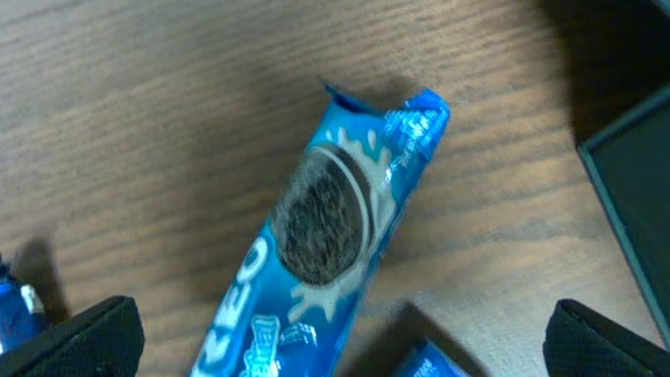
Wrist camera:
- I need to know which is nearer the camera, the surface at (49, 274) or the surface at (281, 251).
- The surface at (281, 251).
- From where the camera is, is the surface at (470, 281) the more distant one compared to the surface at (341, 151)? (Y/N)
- Y.
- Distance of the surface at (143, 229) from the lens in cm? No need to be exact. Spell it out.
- Twenty centimetres.
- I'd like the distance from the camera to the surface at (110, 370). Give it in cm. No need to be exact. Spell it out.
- Nine centimetres.
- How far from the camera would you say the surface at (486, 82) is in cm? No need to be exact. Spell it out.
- Twenty centimetres.
